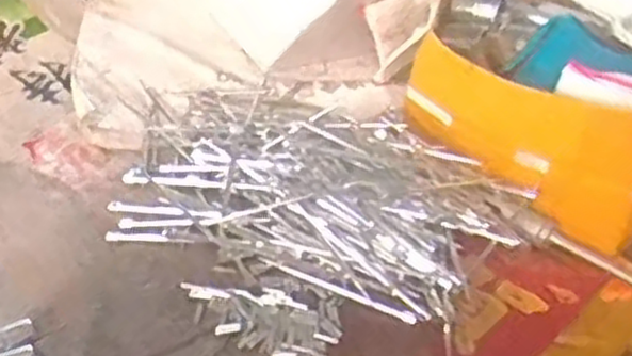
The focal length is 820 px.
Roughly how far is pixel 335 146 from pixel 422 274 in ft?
0.299

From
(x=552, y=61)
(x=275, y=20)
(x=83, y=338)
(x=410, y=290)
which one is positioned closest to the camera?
(x=83, y=338)

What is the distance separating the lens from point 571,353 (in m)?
0.444

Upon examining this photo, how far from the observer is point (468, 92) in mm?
498

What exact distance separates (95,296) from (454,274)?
0.633ft

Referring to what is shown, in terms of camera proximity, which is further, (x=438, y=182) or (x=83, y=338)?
(x=438, y=182)

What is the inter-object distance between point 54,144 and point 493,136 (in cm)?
27.7

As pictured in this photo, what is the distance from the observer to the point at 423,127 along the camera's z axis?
1.784 ft

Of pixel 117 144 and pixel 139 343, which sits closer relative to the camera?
pixel 139 343

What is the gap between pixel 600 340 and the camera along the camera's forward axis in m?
0.453

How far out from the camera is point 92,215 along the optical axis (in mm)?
481

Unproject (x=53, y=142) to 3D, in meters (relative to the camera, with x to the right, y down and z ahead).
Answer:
(-0.173, -0.023, 0.530)

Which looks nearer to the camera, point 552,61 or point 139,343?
point 139,343

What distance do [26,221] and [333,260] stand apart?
0.179 metres

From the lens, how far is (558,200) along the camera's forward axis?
0.504 metres

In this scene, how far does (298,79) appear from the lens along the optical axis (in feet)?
2.033

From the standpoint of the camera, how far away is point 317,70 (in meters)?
0.651

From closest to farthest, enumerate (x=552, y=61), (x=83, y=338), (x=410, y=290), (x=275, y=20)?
(x=83, y=338) < (x=410, y=290) < (x=552, y=61) < (x=275, y=20)

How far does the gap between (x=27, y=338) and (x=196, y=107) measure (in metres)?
0.222

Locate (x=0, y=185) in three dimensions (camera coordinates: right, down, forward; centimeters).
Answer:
(-19.3, 0.6, 48.8)

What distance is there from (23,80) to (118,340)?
0.249 meters

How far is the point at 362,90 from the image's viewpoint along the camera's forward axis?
0.606 m

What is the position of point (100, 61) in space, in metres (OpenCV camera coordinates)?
(-0.160, -0.086, 0.597)
